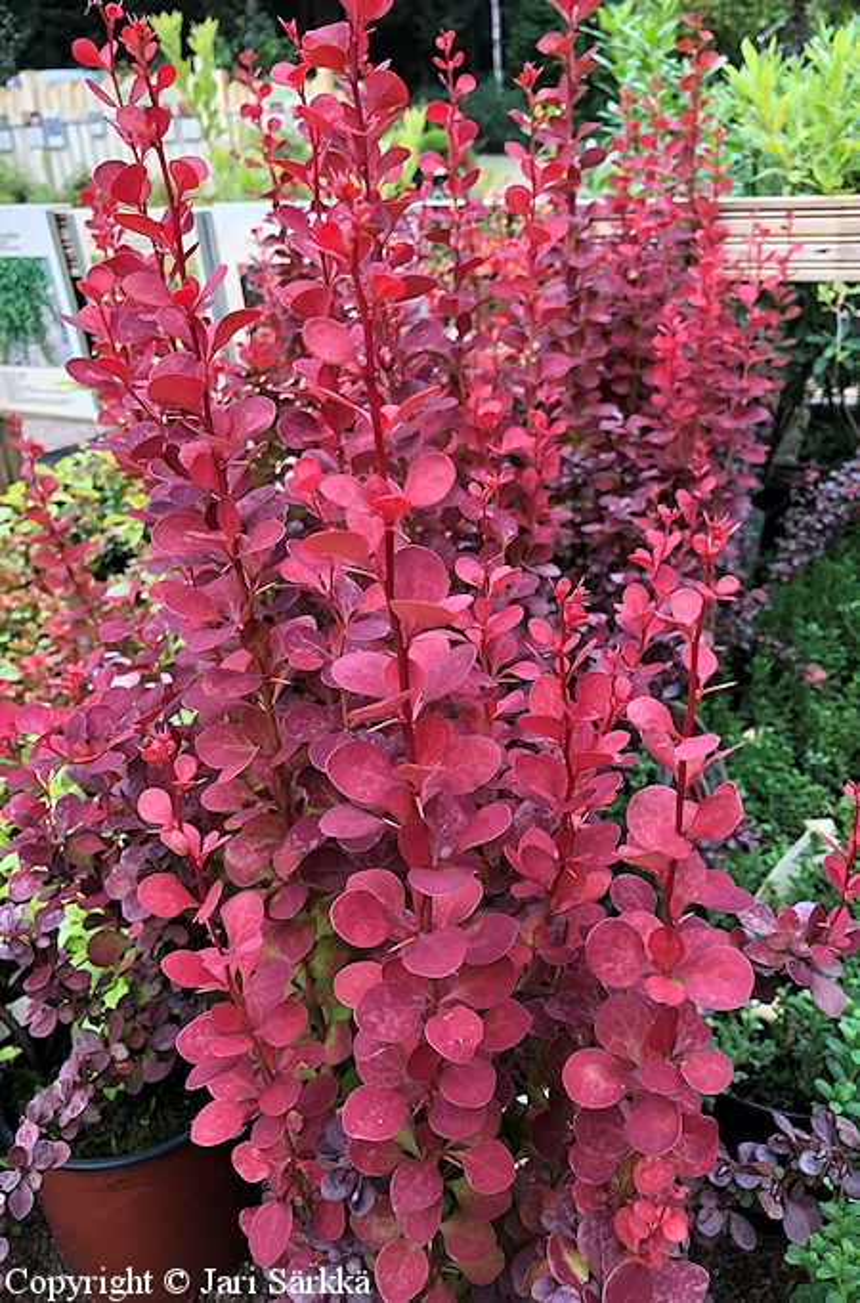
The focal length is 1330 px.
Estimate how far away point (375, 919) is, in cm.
78.5
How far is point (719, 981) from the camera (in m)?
0.771
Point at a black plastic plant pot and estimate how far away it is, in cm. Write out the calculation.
Pixel: (752, 1120)
Edges: (717, 1120), (811, 1122)
Apparent size = √((811 − 717)² + (1122 − 1120)²) = 94 px
True size ≈ 8.0 cm
Depth = focal length × true size / apparent size = 1330 × 8.0 / 94 = 113.2 cm
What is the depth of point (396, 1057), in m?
0.801
